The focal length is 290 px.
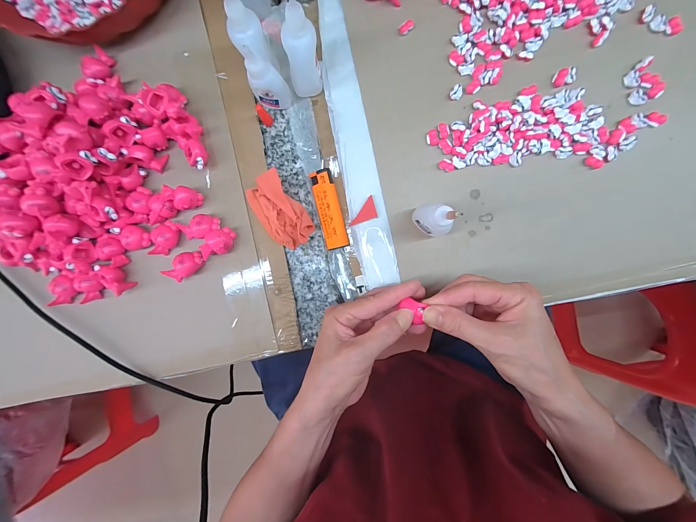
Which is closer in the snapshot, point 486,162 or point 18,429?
point 486,162

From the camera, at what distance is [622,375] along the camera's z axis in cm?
69.0

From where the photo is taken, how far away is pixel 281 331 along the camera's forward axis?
30.9cm

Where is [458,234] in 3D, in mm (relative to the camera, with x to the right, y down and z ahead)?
(111, -27, 294)

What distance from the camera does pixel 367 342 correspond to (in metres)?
0.23

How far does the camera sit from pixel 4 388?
0.53 meters

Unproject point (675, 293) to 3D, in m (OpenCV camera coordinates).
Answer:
(0.597, 0.058, 0.534)

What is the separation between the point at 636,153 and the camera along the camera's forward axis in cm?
26.7

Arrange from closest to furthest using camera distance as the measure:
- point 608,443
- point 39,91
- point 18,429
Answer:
point 608,443 → point 39,91 → point 18,429

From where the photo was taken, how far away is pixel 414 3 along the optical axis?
29.2 cm

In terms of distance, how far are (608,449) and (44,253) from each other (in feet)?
1.79

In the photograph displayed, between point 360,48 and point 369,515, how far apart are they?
40.1cm

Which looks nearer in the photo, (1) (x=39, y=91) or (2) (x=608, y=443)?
(2) (x=608, y=443)

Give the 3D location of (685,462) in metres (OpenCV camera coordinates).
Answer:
(0.930, 0.554, 0.806)

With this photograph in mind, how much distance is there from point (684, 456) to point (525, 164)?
43.88 inches

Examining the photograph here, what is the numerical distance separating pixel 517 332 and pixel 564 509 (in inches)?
4.82

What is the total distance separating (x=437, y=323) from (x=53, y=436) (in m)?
0.85

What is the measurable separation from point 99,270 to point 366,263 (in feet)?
0.90

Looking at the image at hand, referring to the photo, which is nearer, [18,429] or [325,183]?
[325,183]

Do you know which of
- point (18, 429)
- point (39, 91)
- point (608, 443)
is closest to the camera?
point (608, 443)

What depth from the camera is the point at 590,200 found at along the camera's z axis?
0.921 ft

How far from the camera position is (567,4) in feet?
0.88

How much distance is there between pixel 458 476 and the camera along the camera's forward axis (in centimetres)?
21.8
